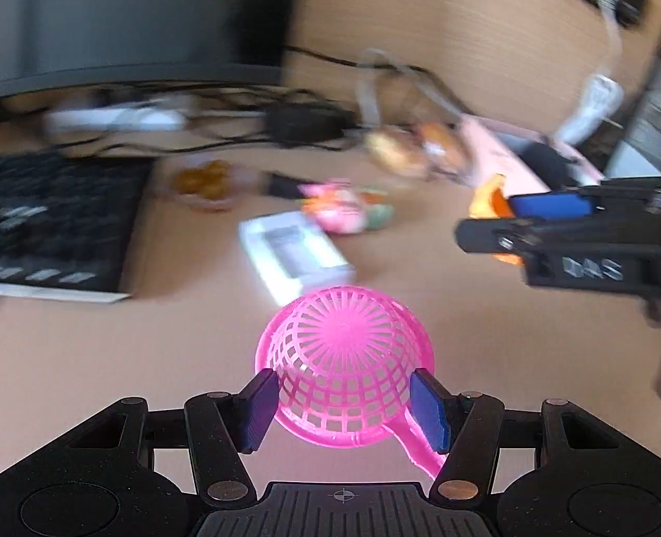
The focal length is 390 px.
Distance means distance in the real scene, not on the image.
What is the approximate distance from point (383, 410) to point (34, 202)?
26.9 cm

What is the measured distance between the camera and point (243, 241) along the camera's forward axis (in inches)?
11.39

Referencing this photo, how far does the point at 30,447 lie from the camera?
14.4 centimetres

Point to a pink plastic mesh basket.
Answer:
(345, 350)

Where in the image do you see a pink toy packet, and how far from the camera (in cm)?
(335, 207), 29.7 cm

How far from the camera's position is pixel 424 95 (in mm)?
478

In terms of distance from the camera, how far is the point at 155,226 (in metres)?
0.28

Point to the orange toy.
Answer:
(489,198)

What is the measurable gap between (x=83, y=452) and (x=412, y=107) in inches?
20.66

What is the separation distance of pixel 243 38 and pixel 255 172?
0.13 meters

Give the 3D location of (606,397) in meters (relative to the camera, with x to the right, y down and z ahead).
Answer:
(0.222, 0.103, 0.244)

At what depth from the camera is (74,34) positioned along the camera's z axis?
0.793 feet

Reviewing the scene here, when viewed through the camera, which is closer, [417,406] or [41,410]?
[417,406]

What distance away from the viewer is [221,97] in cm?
44.0

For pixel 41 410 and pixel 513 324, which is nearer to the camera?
pixel 41 410

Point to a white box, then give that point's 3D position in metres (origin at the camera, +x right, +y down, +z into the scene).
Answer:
(297, 254), at (-0.023, -0.010, 0.276)

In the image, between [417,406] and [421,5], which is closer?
[417,406]

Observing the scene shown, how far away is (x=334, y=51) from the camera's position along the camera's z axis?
1.403ft

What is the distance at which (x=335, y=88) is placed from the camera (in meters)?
0.46

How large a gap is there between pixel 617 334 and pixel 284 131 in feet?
1.31

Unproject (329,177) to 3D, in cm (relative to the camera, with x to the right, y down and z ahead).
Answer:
(-0.1, -9.0, 38.0)
